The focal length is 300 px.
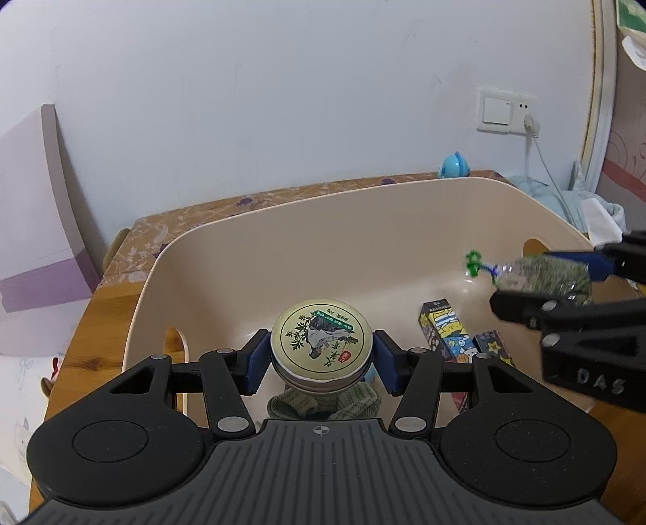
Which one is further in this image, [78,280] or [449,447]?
[78,280]

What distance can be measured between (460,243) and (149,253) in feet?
1.338

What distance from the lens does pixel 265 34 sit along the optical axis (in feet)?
1.144

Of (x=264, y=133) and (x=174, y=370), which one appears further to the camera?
(x=264, y=133)

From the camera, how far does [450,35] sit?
0.366m

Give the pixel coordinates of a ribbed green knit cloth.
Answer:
[323,402]

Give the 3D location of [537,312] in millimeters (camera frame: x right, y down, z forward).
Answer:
(99, 20, 111)

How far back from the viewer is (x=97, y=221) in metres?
0.485

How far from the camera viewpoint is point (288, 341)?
132 mm

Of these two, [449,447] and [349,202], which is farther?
[349,202]

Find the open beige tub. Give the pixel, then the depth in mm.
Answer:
(307, 250), 241 mm

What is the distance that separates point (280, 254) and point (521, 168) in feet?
1.985

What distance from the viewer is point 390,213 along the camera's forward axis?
23.7 centimetres

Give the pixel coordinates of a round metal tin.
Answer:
(321, 348)

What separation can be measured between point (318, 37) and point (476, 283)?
1.333 feet

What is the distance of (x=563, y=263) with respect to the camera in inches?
5.11

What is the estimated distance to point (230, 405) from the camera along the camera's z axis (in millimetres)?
70

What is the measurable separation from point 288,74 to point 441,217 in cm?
33.2

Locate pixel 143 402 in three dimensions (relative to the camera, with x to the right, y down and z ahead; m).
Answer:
(-0.045, 0.034, 0.064)

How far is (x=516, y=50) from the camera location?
377 millimetres
